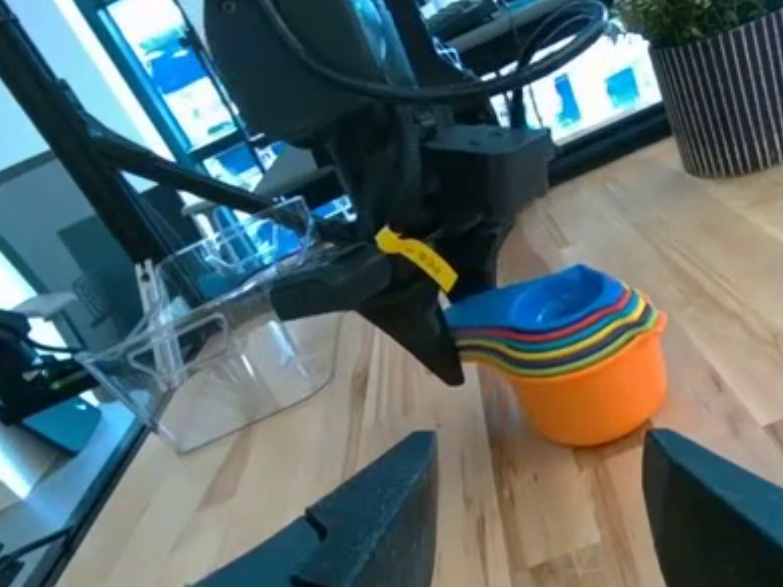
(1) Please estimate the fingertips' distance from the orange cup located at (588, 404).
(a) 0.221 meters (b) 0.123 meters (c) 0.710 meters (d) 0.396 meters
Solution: a
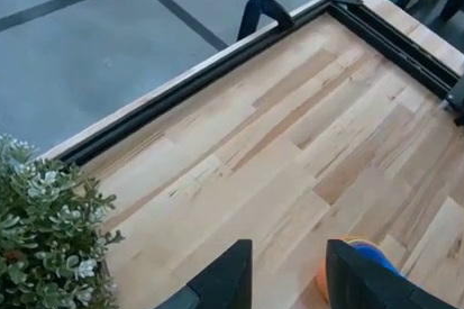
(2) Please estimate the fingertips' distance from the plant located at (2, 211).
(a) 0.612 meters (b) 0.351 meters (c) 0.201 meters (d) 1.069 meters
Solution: c
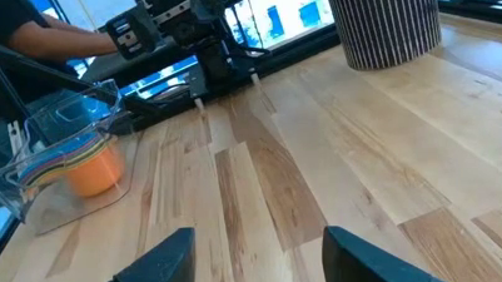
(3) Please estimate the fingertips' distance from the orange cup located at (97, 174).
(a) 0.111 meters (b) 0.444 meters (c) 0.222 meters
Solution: b
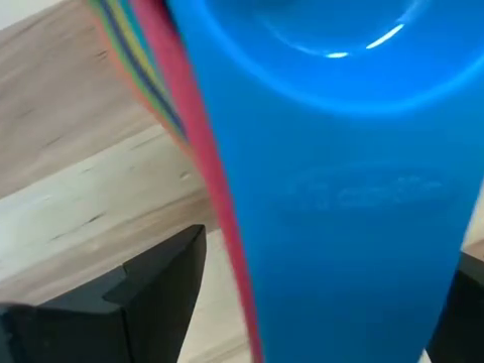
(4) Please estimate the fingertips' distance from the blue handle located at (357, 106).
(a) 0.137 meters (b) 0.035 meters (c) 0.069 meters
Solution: c
